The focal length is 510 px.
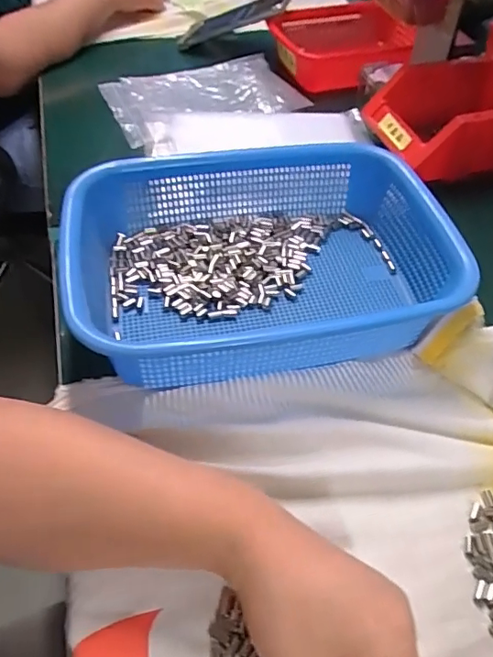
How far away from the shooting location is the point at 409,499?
33.0 centimetres

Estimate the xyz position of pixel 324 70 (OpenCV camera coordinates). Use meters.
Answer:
(0.103, -0.338, 0.657)

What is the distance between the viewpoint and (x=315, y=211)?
1.620ft

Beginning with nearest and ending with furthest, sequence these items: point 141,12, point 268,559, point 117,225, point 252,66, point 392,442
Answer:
1. point 268,559
2. point 392,442
3. point 117,225
4. point 252,66
5. point 141,12

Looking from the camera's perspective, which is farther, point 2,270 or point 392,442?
point 2,270

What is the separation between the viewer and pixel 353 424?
340 millimetres

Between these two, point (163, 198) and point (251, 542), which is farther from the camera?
point (163, 198)

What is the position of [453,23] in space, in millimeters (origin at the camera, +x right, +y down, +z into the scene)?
(223, -329, 533)

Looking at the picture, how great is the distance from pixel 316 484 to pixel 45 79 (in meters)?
0.626

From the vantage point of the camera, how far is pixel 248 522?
250 millimetres

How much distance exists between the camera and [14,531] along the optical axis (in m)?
0.271

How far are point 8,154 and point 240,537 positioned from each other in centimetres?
78.8

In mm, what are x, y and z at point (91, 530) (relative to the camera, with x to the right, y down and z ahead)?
(-78, 102, 264)

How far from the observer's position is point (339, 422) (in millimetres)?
340

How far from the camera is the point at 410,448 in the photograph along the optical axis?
0.338m

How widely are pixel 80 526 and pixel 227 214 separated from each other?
0.302 m

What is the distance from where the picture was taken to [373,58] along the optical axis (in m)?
0.632

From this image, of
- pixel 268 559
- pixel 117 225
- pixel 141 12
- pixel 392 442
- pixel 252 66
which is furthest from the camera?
pixel 141 12

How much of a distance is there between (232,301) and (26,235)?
2.471 ft

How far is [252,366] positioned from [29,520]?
6.39 inches

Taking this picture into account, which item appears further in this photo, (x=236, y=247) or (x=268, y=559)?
(x=236, y=247)

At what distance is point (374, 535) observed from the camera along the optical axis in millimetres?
316

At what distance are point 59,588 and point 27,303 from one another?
1129 mm
